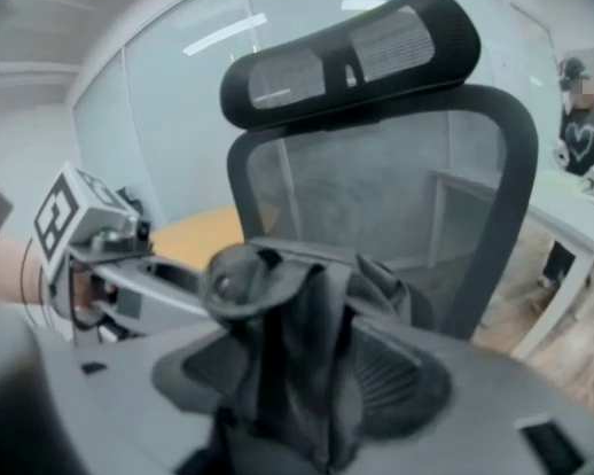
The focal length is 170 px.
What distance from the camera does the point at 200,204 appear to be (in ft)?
3.72

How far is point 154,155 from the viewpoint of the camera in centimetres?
97.7

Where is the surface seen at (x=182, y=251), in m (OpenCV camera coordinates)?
(-0.393, 0.050, 0.530)

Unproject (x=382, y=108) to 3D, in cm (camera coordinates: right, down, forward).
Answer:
(12.0, -18.0, 19.4)

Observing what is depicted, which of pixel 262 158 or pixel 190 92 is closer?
pixel 262 158

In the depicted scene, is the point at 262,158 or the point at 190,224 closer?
the point at 262,158

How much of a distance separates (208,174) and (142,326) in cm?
116.2

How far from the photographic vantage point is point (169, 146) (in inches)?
37.27

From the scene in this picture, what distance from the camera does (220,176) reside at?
3.391 feet

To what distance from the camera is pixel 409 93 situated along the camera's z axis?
15.2 centimetres

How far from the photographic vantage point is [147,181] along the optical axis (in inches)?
42.19

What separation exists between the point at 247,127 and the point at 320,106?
12.8 cm

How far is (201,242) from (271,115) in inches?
19.40

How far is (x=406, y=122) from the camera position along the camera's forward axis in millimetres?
195

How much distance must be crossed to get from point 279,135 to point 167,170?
3.915 ft

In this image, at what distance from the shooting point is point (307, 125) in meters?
0.27

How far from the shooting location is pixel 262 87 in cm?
22.8

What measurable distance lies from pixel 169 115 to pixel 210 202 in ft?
2.24

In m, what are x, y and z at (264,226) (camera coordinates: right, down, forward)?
(-0.074, -0.025, 0.388)

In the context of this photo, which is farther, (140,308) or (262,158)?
(262,158)

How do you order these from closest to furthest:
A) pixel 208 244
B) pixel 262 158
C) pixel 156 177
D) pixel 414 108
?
pixel 414 108
pixel 262 158
pixel 208 244
pixel 156 177

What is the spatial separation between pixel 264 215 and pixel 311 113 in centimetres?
22.6

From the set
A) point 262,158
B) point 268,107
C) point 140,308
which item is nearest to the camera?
point 140,308
